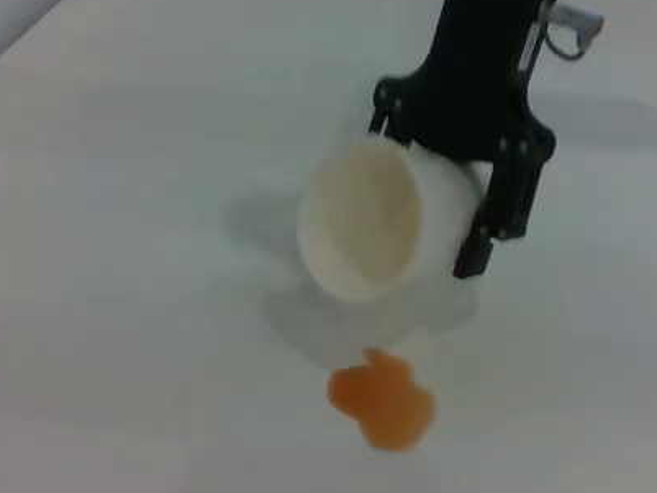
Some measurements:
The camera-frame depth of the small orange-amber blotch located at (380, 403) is 46.6 cm.
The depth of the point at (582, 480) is 43.5 cm.
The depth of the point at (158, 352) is 49.0 cm.
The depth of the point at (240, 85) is 69.4 cm.
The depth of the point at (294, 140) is 64.3 cm.
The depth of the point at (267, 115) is 66.6 cm.
